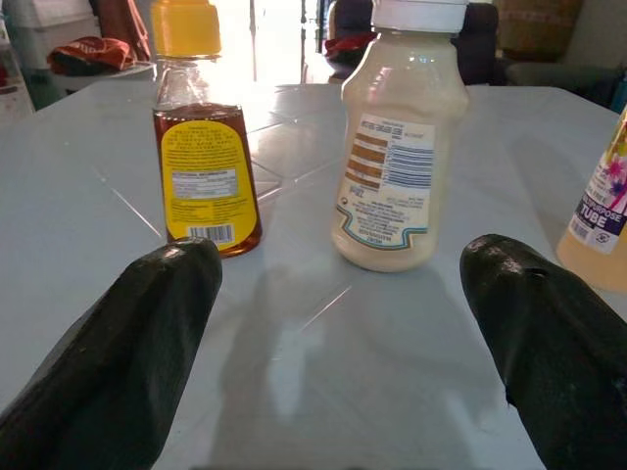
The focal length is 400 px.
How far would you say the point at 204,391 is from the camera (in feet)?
0.541

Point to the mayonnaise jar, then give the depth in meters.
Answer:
[396, 148], 0.186 meters

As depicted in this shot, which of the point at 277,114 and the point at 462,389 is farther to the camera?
the point at 277,114

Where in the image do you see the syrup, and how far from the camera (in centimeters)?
(204,166), 20.4 centimeters

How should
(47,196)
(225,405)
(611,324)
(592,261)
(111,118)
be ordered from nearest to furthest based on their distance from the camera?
(611,324) → (225,405) → (592,261) → (47,196) → (111,118)

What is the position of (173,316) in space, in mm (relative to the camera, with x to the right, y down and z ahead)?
(-27, 15, 75)

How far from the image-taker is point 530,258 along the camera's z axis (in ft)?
0.268

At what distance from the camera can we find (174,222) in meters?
0.219

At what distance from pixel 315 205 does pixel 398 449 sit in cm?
19.0

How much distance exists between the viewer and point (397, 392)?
0.167m

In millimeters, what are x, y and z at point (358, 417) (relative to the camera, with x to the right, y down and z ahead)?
(16, 71, 156)

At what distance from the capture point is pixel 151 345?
65 mm

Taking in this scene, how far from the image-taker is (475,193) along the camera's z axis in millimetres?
332

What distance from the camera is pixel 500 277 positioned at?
0.275 ft

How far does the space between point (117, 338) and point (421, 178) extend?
0.160 metres

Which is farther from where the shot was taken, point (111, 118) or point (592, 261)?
point (111, 118)

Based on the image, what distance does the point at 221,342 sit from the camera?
18.8 cm

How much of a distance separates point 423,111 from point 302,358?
12.4 centimetres

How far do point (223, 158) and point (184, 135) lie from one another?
2.2 cm
